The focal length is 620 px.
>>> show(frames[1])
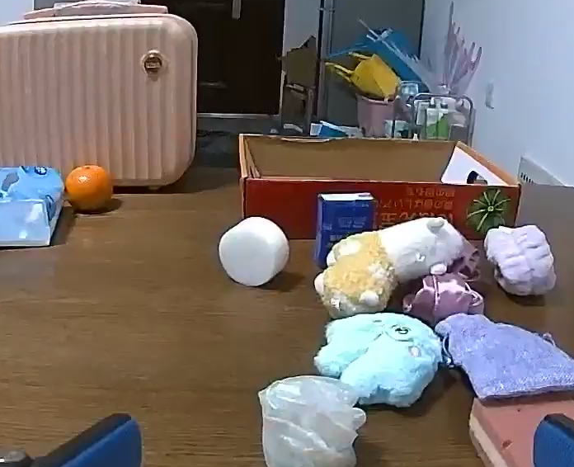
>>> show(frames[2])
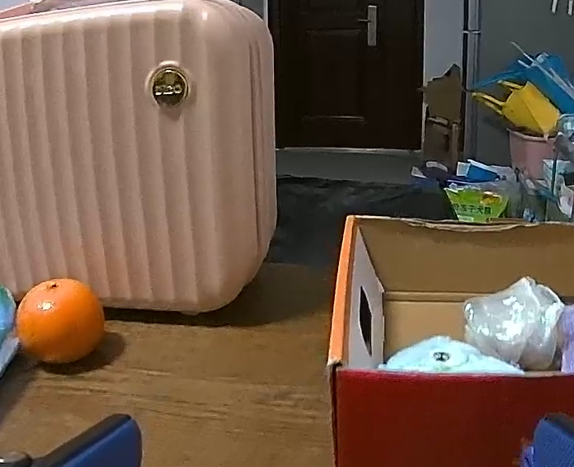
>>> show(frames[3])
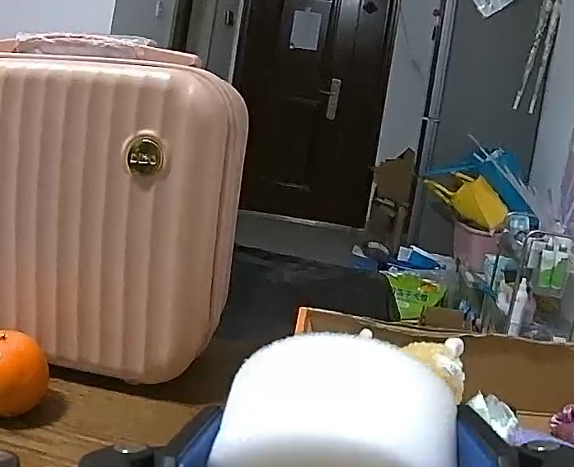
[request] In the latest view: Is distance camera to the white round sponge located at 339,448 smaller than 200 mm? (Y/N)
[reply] Y
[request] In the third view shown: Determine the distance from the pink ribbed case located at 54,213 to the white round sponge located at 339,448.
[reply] Approx. 352 mm
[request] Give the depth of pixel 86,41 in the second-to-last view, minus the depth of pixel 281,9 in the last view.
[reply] -4147 mm
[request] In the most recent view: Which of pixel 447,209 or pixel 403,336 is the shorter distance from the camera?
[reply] Pixel 403,336
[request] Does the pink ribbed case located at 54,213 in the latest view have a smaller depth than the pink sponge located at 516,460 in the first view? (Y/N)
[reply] N
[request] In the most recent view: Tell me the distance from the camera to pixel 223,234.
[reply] Approx. 478 mm
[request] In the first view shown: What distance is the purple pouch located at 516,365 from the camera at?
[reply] Approx. 385 mm
